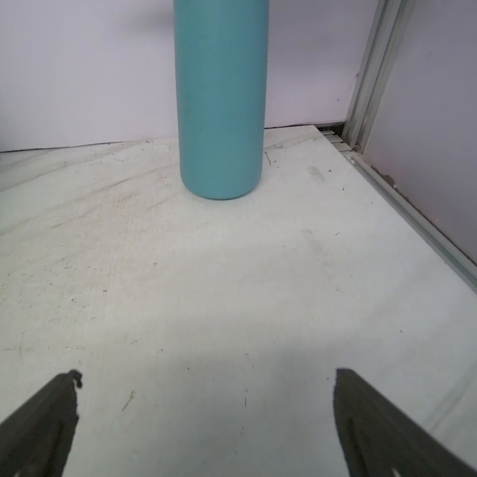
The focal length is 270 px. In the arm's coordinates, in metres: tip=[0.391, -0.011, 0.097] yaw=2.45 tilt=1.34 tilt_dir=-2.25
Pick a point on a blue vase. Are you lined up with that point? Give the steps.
Blue vase: pixel (220, 28)
Going straight down, the gripper lands at: (209, 457)
Offset right in the image: about 0.017 m
Offset up in the image: about 0.238 m
Image right, in the arm's axes = (cos(yaw), sin(yaw)) = (cos(2.45), sin(2.45)) = (-0.770, 0.638)
Image up, in the arm's axes = (-sin(yaw), cos(yaw)) = (-0.638, -0.770)
Move = offset right * image right + offset up * image up = 0.017 * (-0.770, 0.638) + 0.238 * (-0.638, -0.770) = (-0.165, -0.172) m
Goal = tip + move = (0.391, -0.011) + (-0.165, -0.172) = (0.226, -0.183) m
Length of the move = sqrt((-0.165)^2 + (-0.172)^2) = 0.238 m
Lined up (within 0.02 m)? 0.238 >= 0.02, so no
